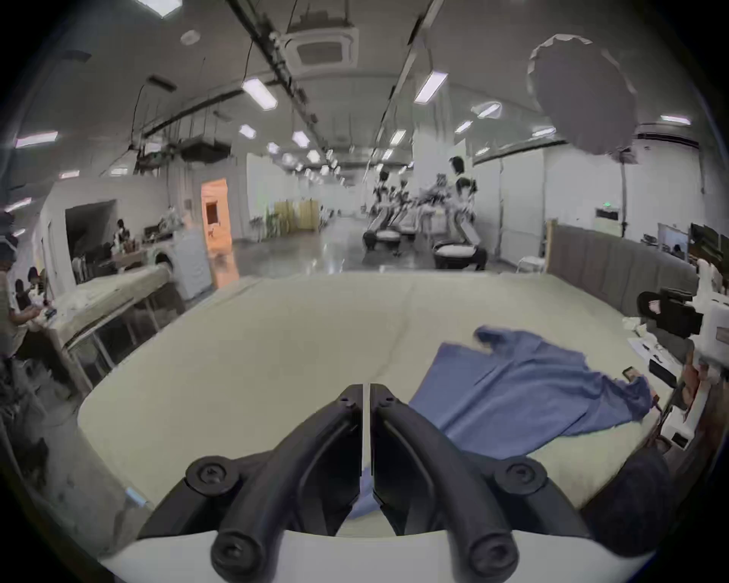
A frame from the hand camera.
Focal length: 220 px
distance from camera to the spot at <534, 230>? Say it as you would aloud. Two hundred twenty-three centimetres
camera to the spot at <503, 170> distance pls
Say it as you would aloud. Two hundred sixty-three centimetres
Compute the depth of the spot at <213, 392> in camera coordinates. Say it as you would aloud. Thirty-six centimetres
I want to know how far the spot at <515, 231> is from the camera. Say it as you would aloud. Two hundred sixty-seven centimetres
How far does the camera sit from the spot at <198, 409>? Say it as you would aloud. Thirty-one centimetres
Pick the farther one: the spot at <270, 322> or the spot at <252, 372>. The spot at <270, 322>
